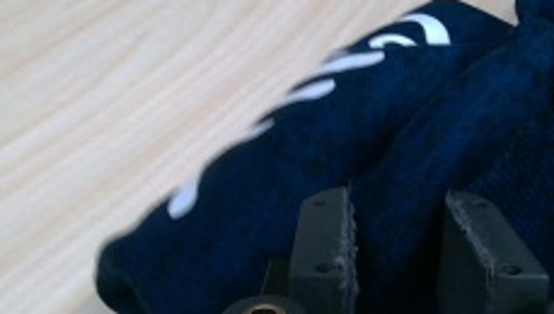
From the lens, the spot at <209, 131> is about 24.0 cm away.
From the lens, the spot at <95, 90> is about 25.8 cm away.
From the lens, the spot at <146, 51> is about 27.5 cm away.
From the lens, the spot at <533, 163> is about 10.9 cm away.
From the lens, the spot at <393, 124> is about 13.8 cm away.
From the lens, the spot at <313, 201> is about 10.0 cm away.
